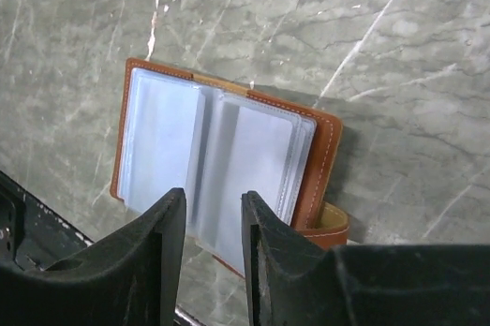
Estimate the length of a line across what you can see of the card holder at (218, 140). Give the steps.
Physical size: about 9.7 cm
Opposite edges: (210, 250), (252, 89)
Apparent size = sqrt((252 - 210)^2 + (250 - 89)^2) = 166 px
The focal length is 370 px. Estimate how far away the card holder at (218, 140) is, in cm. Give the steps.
Depth = focal length * physical size / apparent size = 370 * 9.7 / 166 = 21.6 cm
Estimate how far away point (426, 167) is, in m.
0.16
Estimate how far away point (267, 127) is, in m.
0.18
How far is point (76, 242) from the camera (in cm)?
32.4
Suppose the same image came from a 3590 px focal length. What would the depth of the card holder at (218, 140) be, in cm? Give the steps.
Depth = focal length * physical size / apparent size = 3590 * 9.7 / 166 = 209.8 cm
